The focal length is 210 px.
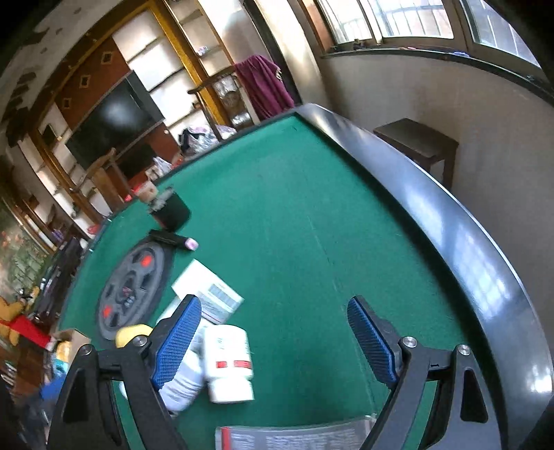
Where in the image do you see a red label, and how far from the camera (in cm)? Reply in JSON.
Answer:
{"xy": [228, 367], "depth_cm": 12.3}

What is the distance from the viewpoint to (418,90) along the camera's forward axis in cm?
65.5

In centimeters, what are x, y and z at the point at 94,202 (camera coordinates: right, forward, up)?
(-244.7, 211.3, 49.9)

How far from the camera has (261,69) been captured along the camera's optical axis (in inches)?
32.42

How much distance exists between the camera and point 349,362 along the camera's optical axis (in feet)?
0.403

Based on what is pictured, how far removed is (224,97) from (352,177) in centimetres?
110.7

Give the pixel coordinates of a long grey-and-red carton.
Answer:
(287, 437)

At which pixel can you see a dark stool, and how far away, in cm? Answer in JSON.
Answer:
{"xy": [418, 145], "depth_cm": 68.1}

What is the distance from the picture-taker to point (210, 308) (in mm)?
168

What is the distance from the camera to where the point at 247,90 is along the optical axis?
3.078 feet

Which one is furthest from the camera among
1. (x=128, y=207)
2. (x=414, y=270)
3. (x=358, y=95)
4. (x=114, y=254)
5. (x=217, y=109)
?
(x=217, y=109)

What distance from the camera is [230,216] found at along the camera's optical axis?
0.294m

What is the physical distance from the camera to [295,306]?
170mm

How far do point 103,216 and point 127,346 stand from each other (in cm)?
319.3

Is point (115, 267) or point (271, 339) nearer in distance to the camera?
point (271, 339)

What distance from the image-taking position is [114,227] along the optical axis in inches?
21.59

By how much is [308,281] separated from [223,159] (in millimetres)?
394

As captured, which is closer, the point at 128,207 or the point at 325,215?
the point at 325,215

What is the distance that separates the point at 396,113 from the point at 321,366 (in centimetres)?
133.0

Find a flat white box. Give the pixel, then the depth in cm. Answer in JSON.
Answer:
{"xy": [207, 294], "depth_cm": 16.3}

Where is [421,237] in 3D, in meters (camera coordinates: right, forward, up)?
(0.130, 0.155, 0.001)
